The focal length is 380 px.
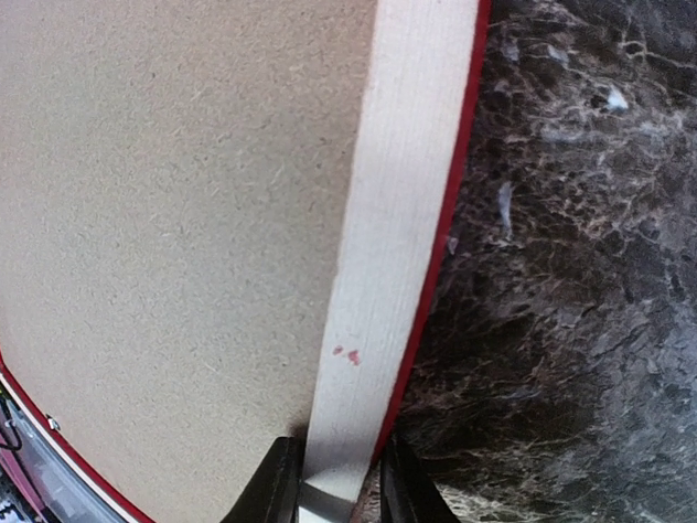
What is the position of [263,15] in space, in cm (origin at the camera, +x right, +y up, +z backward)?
(-1.9, 5.7, -7.3)

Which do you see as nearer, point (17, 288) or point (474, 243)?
point (474, 243)

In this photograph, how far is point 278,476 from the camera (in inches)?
2.82

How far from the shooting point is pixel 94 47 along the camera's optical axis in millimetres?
95

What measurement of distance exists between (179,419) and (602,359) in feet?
0.45

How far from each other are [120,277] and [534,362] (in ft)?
0.42

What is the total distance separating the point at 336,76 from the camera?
0.235 feet

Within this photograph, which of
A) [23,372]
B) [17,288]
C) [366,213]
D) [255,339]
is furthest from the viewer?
[23,372]

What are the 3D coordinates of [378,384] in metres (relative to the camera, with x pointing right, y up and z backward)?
(0.006, -0.026, -0.076)

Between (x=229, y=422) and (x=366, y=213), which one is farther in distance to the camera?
(x=229, y=422)

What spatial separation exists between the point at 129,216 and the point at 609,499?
0.17 metres

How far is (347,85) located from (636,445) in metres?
0.11

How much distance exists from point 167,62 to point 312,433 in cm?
10.5

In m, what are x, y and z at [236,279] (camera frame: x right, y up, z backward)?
(-0.029, -0.005, -0.095)

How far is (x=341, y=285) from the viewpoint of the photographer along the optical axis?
74 mm

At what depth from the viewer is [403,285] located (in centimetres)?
6.9

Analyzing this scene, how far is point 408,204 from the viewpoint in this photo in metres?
0.07

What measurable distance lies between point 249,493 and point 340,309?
42 millimetres

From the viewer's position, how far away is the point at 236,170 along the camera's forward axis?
8.6 cm

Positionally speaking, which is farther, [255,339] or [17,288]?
[17,288]

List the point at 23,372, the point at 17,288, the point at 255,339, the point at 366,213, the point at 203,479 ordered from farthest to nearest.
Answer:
the point at 23,372 > the point at 17,288 > the point at 203,479 > the point at 255,339 > the point at 366,213

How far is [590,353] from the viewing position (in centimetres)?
6.9

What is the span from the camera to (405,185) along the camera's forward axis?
0.06 metres
